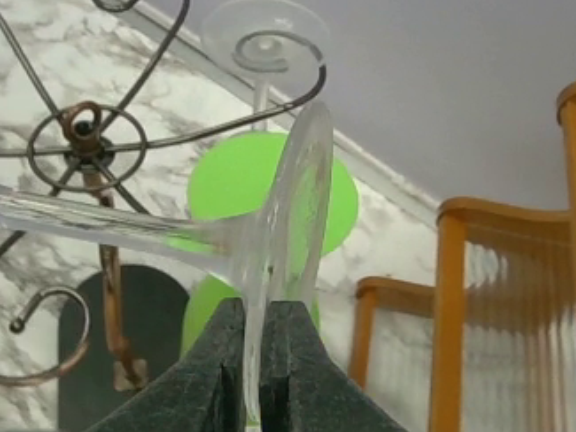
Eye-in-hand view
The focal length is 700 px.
Q: Camera distance of point [305, 344]? Use cm. Round it.
A: approximately 11cm
Q: Camera distance of point [452, 160]? Use cm. Round it.
A: approximately 71cm
Q: Camera distance of point [277, 386]? Use cm. Round it.
A: approximately 10cm
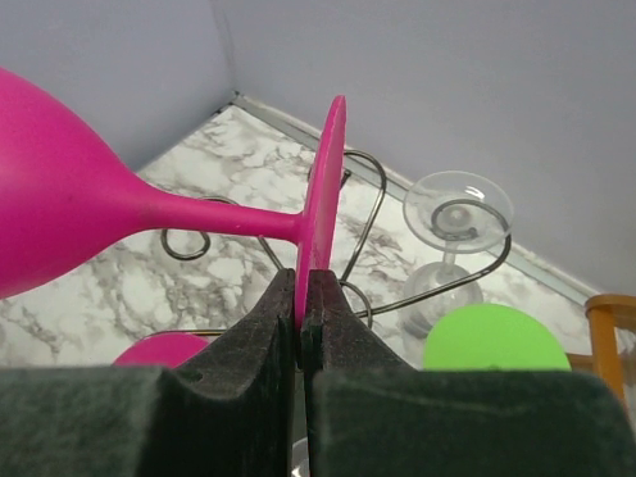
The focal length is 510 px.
Q: Camera distance of point [378, 226]? Use cm. Round it.
A: approximately 74cm
Q: Camera distance of point [454, 275]? Use cm. Round it.
A: approximately 38cm
Q: Camera distance of point [277, 163]? Use cm. Round it.
A: approximately 83cm
